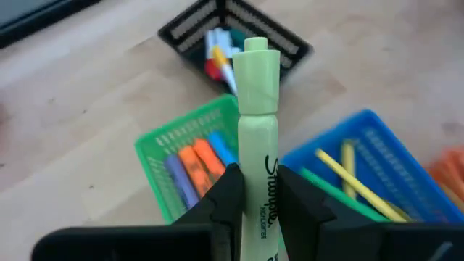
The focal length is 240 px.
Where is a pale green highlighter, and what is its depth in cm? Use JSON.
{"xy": [257, 62], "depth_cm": 8.3}
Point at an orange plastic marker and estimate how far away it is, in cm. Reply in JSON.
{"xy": [189, 158], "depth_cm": 26.7}
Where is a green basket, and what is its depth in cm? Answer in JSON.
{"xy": [214, 117], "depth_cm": 27.0}
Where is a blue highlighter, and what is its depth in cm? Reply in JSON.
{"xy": [216, 141], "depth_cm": 27.9}
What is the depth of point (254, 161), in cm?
9.1
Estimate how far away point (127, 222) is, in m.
0.263
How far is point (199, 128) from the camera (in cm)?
27.3
